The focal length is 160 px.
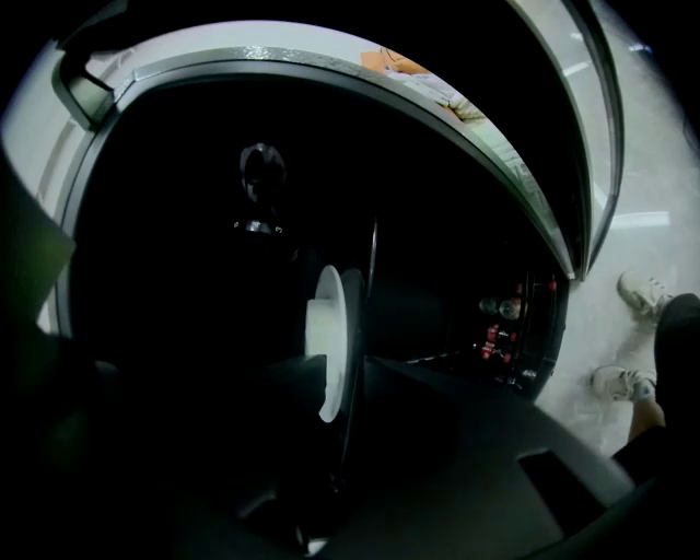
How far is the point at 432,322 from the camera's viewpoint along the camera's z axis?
441mm

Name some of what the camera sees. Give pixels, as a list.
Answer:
- white plate [328,346]
